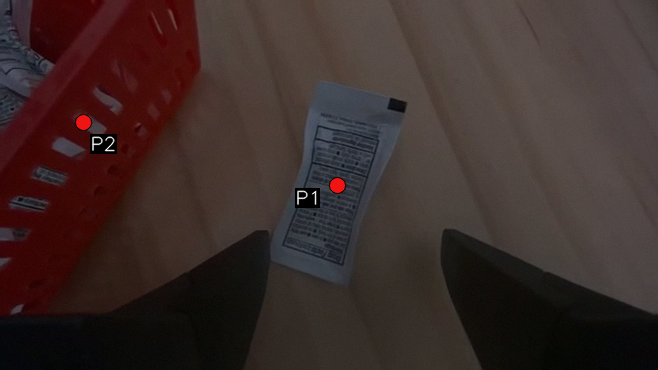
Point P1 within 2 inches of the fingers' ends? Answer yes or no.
Yes
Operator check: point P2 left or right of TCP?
Left
